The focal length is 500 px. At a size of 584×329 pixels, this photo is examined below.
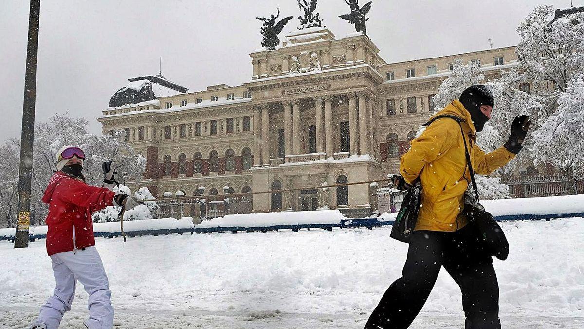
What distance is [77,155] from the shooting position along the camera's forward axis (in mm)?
4477

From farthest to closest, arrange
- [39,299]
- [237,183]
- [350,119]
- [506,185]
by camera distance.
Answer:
1. [237,183]
2. [350,119]
3. [506,185]
4. [39,299]

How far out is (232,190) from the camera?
5016 centimetres

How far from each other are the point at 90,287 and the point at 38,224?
46188 millimetres

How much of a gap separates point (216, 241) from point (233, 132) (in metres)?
39.5

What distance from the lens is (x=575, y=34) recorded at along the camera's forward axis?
2641cm

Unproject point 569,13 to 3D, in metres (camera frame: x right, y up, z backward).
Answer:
(22.25, 12.11, -40.50)

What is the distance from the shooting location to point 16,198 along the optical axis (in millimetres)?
46688

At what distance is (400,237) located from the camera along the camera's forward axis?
3578 mm

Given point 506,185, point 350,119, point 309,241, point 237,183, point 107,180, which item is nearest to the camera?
point 107,180

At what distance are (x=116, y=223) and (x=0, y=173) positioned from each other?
36594mm

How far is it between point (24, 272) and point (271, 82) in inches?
1417

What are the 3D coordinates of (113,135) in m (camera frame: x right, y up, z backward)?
(-16.58, 2.71, -46.91)

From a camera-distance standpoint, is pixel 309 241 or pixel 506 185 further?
pixel 506 185

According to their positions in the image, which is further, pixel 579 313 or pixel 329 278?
pixel 329 278

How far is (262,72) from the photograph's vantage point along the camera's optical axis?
46.2m

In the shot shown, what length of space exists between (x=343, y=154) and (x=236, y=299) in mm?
35554

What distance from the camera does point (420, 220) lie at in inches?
139

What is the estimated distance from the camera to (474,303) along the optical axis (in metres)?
3.42

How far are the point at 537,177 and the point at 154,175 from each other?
37.0 meters

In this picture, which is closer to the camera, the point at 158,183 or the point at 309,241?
the point at 309,241

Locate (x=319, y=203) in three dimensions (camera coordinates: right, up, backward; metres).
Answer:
(2.24, -3.18, -41.78)

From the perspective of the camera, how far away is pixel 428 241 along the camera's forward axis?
135 inches
